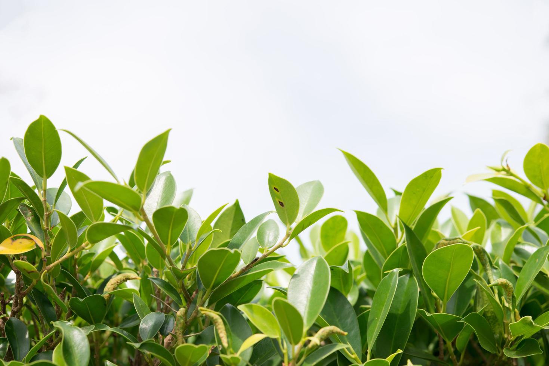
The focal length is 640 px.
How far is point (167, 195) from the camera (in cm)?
46.8
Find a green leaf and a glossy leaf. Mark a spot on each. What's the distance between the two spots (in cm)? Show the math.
Green leaf: at (418, 263), depth ~ 49.2 cm
Glossy leaf: at (381, 306), depth ~ 45.0 cm
Offset in the image plane ~ 4.3 cm
Depth offset = 49.2 - 45.0 = 4.2 cm
Straight-line distance = sqrt(offset in the image plane**2 + depth offset**2) = sqrt(4.3**2 + 4.2**2) = 6.0 cm
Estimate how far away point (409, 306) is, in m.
0.467
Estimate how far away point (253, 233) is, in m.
0.463
